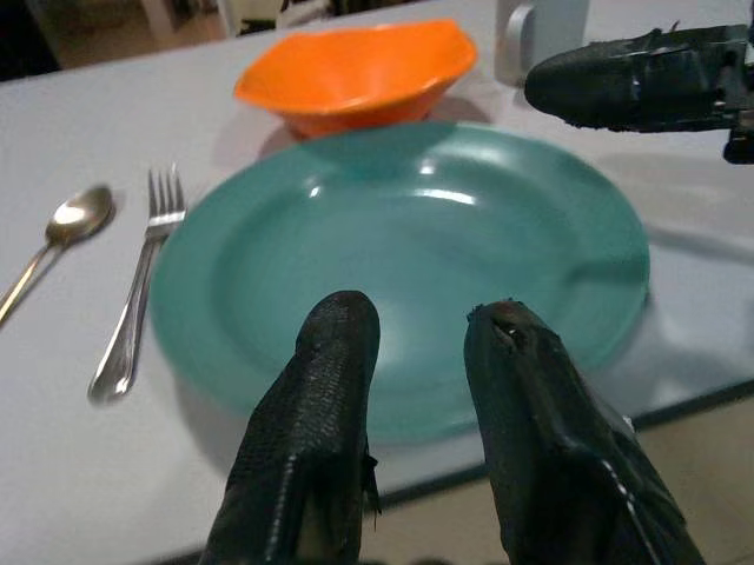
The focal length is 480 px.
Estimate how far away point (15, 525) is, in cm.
18.2
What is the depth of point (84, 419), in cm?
21.1
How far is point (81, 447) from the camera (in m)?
0.201
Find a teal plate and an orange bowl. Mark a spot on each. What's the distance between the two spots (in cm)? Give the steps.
Teal plate: pixel (436, 218), depth ≈ 27.1 cm
Orange bowl: pixel (383, 82), depth ≈ 40.5 cm
Offset across the image ≈ 13.8 cm
Depth offset = 40.5 - 27.1 = 13.4 cm
Straight-line distance = √(offset across the image² + depth offset²) = √(13.8² + 13.4²) = 19.2 cm
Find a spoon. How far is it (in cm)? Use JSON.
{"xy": [83, 214], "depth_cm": 31.8}
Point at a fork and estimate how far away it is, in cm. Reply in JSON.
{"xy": [111, 383], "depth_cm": 22.1}
